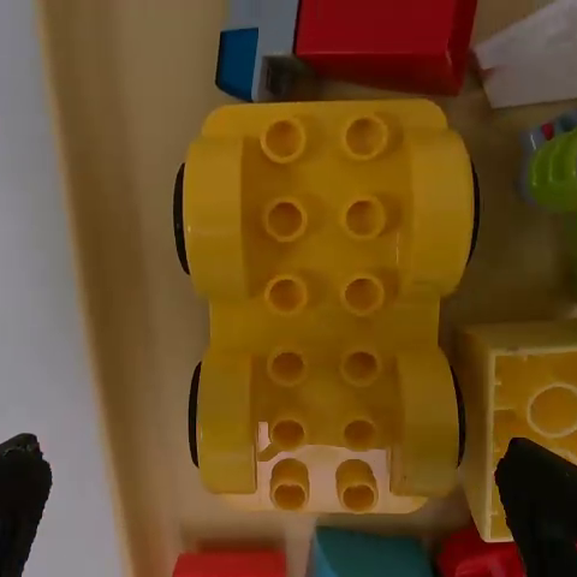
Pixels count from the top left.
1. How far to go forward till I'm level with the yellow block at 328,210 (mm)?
About 16 mm, forward only.
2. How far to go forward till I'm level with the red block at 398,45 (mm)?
About 28 mm, forward only.
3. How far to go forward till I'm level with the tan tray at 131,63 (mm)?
About 61 mm, forward only.
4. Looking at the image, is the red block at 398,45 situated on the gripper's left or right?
The red block at 398,45? right.
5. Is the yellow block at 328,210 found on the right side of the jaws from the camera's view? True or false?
True
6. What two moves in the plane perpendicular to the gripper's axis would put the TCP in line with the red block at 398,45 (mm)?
The gripper should go 24 mm right and 76 mm up.
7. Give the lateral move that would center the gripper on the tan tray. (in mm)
That's 35 mm left.
